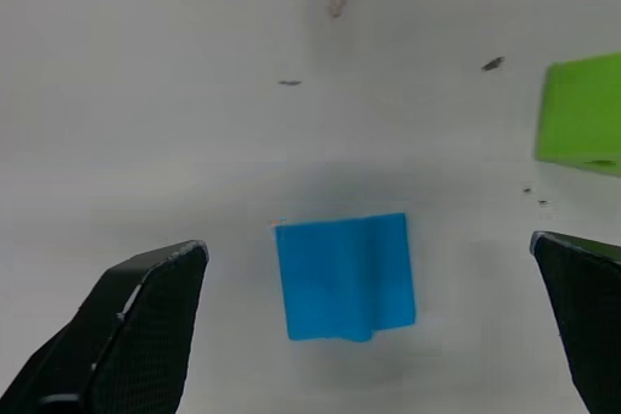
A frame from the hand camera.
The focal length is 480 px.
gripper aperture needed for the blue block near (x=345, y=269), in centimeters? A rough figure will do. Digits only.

3

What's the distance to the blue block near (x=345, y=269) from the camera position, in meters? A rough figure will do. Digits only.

0.12

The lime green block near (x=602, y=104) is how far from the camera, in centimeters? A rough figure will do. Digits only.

13

